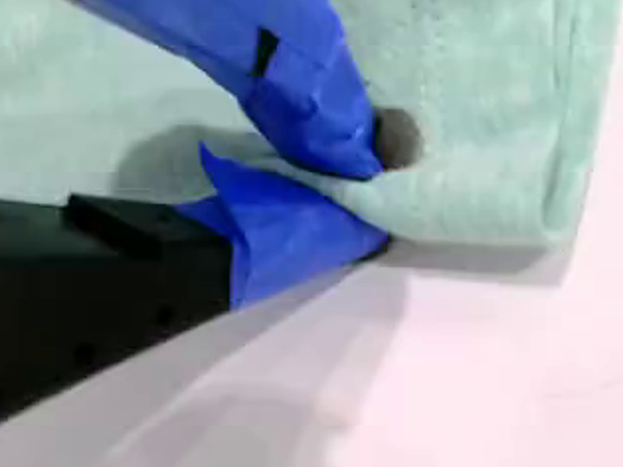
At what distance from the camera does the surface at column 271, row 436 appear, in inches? The depth is 5.9 inches.
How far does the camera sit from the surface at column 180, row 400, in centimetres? About 16.2 centimetres from the camera.
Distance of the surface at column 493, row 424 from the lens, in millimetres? It's 131 millimetres away.
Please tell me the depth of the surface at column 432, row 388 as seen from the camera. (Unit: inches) I'd estimate 5.4 inches.
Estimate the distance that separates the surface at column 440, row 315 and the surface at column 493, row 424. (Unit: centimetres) My estimate is 2.1 centimetres.
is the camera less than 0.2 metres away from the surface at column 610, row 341 yes
